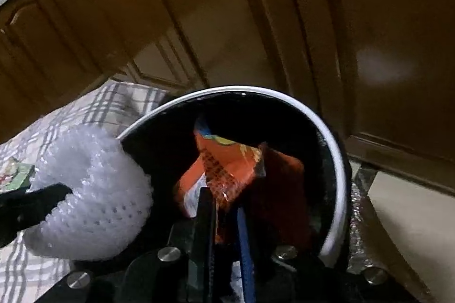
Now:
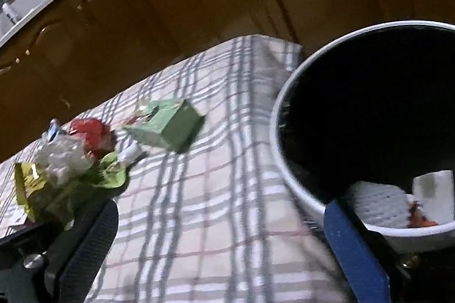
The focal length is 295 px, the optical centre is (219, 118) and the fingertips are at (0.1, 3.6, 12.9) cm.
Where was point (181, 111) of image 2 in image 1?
[27, 178]
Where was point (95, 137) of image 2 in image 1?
out of view
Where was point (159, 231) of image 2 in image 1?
[12, 284]
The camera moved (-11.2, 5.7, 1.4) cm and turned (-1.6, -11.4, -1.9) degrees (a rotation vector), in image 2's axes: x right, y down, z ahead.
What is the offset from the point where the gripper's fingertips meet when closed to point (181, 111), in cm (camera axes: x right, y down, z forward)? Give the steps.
In image 1: (27, 178)
Lens distortion: too large to triangulate
Estimated depth ≈ 29.1 cm
Right of the camera = (x − centre x) × depth / focal length = (181 − 219) × 29.1 / 295 = -3.7 cm
Down from the camera = (y − centre y) × depth / focal length = (111 − 118) × 29.1 / 295 = -0.7 cm
From the fingertips = (right, down, depth) − fingertips = (-3.7, -0.7, 29.1) − (0.1, 3.6, 12.9) = (-3.8, -4.3, 16.2) cm
Between the fingers? no
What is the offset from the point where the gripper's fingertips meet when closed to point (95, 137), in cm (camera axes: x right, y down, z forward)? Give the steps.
In image 1: out of view, so can't triangulate
Estimated depth ≈ 34.0 cm
Right of the camera ≈ -15.2 cm
Down from the camera ≈ 2.4 cm
From the fingertips = (right, down, depth) − fingertips = (-15.2, 2.4, 34.0) − (0.1, 3.6, 12.9) = (-15.3, -1.2, 21.1) cm
Between the fingers? no
